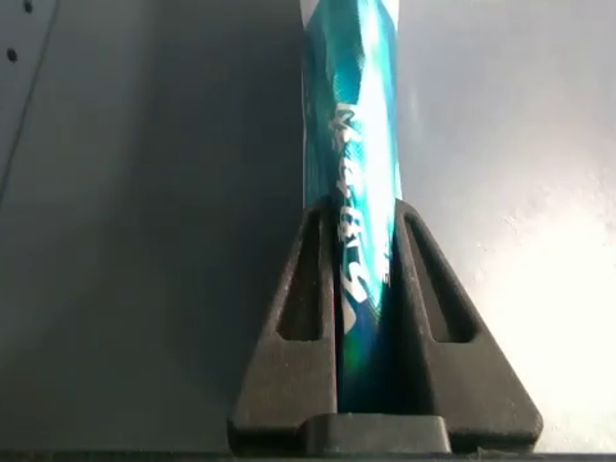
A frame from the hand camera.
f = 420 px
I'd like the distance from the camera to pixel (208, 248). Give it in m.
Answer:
Approximately 0.159 meters.
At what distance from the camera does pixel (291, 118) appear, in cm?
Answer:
Estimated at 16.9 centimeters.
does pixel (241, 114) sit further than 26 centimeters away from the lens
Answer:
no
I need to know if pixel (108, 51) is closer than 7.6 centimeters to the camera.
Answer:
no
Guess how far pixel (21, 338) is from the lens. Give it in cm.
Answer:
That's 15.7 centimeters.
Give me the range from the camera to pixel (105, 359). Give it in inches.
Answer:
Looks like 6.0 inches.
